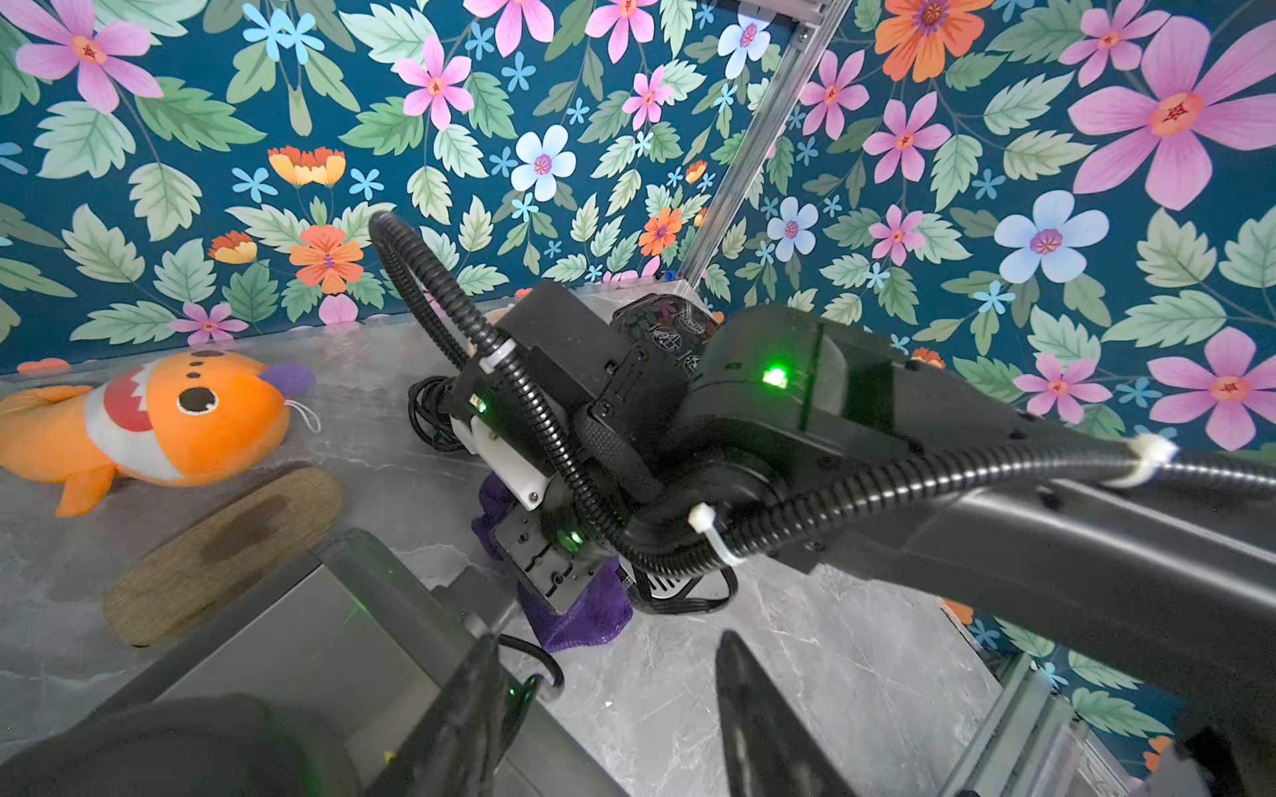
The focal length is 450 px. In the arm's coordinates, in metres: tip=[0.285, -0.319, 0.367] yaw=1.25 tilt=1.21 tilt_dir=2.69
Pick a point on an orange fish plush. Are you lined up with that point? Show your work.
Orange fish plush: at (151, 420)
Going straight down, the gripper lands at: (541, 719)
Error right in the image ~ -0.281 m
Error up in the image ~ 0.187 m
Image right, in the arm's axes = (cos(yaw), sin(yaw)) = (cos(1.25), sin(1.25)) = (0.315, 0.949)
Image up, in the arm's axes = (-sin(yaw), cos(yaw)) = (-0.949, 0.315)
Move = error right * image right + error up * image up = -0.281 * (0.315, 0.949) + 0.187 * (-0.949, 0.315) = (-0.266, -0.208) m
New position = tip + move = (0.285, -0.319) + (-0.266, -0.208) = (0.019, -0.527) m
Length of the move = sqrt((-0.266)**2 + (-0.208)**2) = 0.338 m
Lined up (within 0.02 m)? 0.338 >= 0.02, so no
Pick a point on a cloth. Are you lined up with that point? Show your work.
Cloth: at (588, 621)
Going straight down, the gripper lands at: (541, 719)
Error right in the image ~ 0.056 m
Error up in the image ~ 0.079 m
Image right, in the arm's axes = (cos(yaw), sin(yaw)) = (cos(1.25), sin(1.25)) = (0.315, 0.949)
Image up, in the arm's axes = (-sin(yaw), cos(yaw)) = (-0.949, 0.315)
Move = error right * image right + error up * image up = 0.056 * (0.315, 0.949) + 0.079 * (-0.949, 0.315) = (-0.057, 0.078) m
New position = tip + move = (0.285, -0.319) + (-0.057, 0.078) = (0.228, -0.241) m
Length of the move = sqrt((-0.057)**2 + 0.078**2) = 0.097 m
Lined up (within 0.02 m)? 0.097 >= 0.02, so no
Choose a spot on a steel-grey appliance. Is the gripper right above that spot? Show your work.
Steel-grey appliance: at (275, 655)
Going straight down, the gripper lands at: (541, 719)
Error right in the image ~ -0.086 m
Error up in the image ~ 0.011 m
Image right, in the arm's axes = (cos(yaw), sin(yaw)) = (cos(1.25), sin(1.25)) = (0.315, 0.949)
Image up, in the arm's axes = (-sin(yaw), cos(yaw)) = (-0.949, 0.315)
Move = error right * image right + error up * image up = -0.086 * (0.315, 0.949) + 0.011 * (-0.949, 0.315) = (-0.038, -0.078) m
New position = tip + move = (0.285, -0.319) + (-0.038, -0.078) = (0.247, -0.397) m
Length of the move = sqrt((-0.038)**2 + (-0.078)**2) = 0.087 m
Lined up (within 0.02 m)? 0.087 >= 0.02, so no
